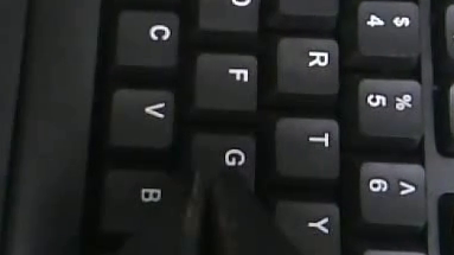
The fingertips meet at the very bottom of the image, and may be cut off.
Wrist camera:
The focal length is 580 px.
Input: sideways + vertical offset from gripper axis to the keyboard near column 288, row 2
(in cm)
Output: right by 2.0 centimeters, then up by 4.2 centimeters
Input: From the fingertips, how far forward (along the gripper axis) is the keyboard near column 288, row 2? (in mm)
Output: about 36 millimeters
